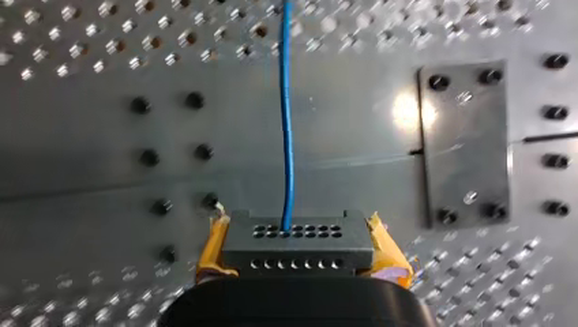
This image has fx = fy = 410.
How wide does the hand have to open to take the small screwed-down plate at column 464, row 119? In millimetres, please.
48 mm
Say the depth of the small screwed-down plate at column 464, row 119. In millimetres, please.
239 mm
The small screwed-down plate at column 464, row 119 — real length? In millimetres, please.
96 mm
